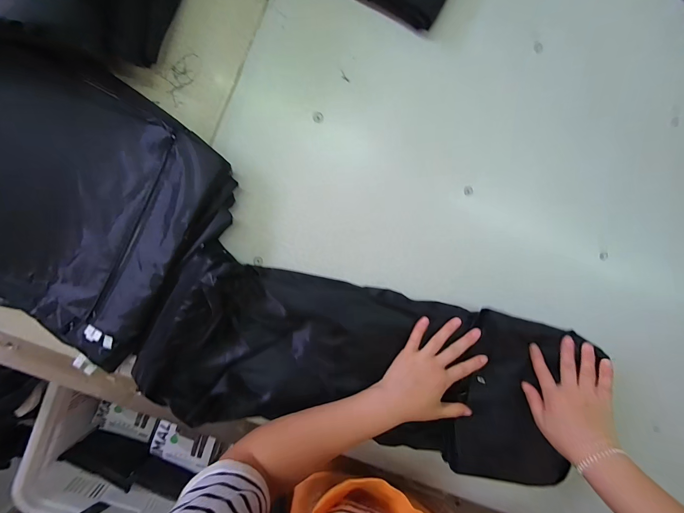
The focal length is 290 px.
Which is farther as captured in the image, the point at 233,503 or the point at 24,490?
the point at 24,490

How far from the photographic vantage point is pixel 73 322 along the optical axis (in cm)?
39.2

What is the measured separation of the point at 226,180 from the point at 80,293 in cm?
24.9

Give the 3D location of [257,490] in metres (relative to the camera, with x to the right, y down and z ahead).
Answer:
(-0.085, 0.236, 0.292)

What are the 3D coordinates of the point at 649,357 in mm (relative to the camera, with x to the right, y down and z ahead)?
(689, 226, 651)

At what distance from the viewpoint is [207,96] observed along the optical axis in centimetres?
39.0

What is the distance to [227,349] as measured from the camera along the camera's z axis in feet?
1.336

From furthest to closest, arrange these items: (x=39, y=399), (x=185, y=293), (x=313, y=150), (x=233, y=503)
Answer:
(x=39, y=399)
(x=313, y=150)
(x=185, y=293)
(x=233, y=503)

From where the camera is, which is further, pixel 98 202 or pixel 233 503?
pixel 98 202

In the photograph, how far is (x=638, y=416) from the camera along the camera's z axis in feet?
2.314

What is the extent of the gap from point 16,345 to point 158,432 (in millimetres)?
771

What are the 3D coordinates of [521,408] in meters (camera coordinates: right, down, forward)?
(0.265, 0.225, 0.429)

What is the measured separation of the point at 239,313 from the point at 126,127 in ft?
0.918

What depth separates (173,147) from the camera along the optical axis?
36.5 cm

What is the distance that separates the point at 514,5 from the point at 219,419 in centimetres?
72.1

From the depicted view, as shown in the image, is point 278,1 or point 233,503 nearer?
point 233,503

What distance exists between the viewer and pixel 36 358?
0.416m

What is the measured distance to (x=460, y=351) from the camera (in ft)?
1.337

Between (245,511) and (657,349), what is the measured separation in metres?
0.864

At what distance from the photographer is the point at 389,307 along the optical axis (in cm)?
41.6

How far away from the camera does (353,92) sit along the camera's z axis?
403mm

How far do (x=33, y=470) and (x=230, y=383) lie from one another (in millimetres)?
993

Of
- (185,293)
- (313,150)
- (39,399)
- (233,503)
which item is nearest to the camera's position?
(233,503)
